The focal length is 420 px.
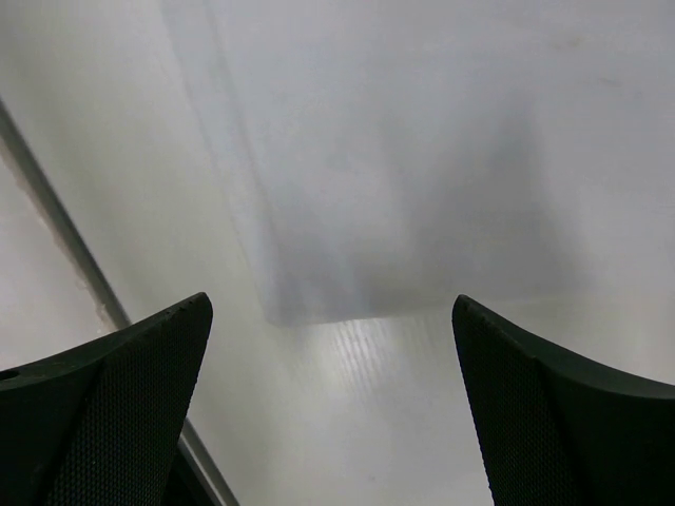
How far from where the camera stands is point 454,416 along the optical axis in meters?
0.239

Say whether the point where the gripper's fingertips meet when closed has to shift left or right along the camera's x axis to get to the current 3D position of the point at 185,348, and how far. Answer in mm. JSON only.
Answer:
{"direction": "left", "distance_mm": 43}

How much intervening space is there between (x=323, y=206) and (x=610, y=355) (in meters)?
0.160

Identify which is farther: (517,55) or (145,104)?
(145,104)

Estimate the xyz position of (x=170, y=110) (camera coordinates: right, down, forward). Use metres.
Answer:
(-0.087, -0.069, 0.203)

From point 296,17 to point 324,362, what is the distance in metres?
0.179

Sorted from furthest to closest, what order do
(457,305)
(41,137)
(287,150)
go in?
(41,137), (287,150), (457,305)

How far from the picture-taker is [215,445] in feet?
0.980

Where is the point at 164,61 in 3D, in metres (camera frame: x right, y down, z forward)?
(-0.086, -0.089, 0.193)

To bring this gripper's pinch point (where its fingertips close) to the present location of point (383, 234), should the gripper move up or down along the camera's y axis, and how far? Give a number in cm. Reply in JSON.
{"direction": "up", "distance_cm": 2.7}

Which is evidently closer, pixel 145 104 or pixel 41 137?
pixel 145 104

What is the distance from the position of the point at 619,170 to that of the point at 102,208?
26.2 cm

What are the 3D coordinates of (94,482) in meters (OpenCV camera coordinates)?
(-0.050, 0.046, 0.081)

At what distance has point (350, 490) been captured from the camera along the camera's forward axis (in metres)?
0.285

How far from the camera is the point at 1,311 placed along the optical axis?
28.5 cm

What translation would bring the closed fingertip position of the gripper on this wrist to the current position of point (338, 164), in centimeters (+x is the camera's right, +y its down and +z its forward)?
(0.2, -5.9, 4.5)

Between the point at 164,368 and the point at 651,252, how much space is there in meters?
0.197

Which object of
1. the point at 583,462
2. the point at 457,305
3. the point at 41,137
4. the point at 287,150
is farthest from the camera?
the point at 41,137

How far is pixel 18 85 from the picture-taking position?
21.7 cm

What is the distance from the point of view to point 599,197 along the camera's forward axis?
17.4 cm

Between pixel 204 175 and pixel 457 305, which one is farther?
pixel 204 175

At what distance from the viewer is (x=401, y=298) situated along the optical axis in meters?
0.215

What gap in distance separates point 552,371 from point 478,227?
0.118 m

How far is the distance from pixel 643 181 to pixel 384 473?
0.739ft

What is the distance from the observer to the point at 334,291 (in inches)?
8.75

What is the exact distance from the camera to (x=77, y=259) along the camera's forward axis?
25.2 cm

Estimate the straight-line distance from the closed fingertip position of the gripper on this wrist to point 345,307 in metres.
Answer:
0.077
